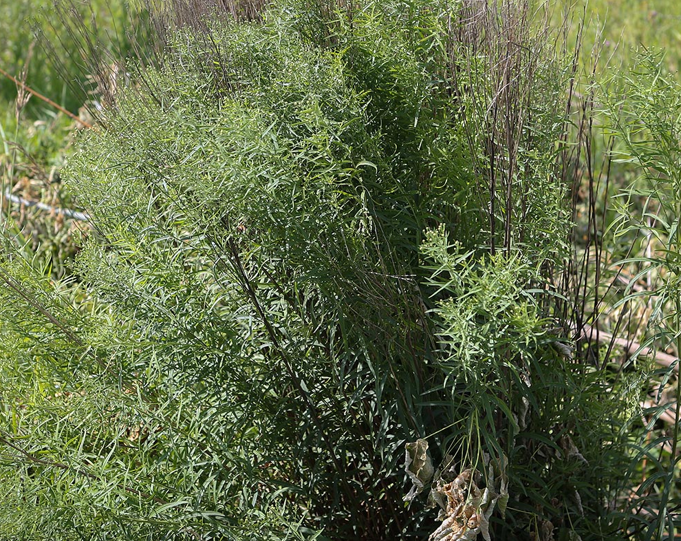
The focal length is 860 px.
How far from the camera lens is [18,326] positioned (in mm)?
1937

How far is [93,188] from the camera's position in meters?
1.87

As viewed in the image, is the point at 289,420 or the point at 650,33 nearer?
the point at 289,420

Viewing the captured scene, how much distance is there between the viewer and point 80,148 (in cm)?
211

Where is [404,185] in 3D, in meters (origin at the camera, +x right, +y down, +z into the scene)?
(0.14, -0.18, 1.84)

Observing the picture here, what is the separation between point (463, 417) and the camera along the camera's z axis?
1.65 metres

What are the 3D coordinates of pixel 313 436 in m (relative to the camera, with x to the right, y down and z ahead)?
(-0.06, 0.35, 1.82)

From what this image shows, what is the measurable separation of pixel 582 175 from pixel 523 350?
999mm

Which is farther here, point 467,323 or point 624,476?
point 624,476

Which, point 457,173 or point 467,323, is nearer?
point 467,323

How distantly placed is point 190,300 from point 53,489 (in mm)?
498

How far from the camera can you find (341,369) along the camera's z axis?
176 centimetres

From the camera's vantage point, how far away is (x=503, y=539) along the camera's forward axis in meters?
1.83

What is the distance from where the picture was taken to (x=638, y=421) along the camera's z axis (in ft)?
7.81

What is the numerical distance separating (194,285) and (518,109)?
0.75 meters

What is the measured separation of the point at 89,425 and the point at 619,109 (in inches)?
52.7

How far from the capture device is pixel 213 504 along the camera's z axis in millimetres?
1828

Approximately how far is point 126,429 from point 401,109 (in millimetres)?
1099

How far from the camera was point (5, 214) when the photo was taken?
10.3 ft

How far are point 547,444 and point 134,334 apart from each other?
0.88 meters

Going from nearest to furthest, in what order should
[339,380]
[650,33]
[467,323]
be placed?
[467,323], [339,380], [650,33]

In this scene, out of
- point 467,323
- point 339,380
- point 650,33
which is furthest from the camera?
point 650,33

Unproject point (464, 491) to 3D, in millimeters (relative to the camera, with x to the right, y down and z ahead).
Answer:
(219, 389, 1543)
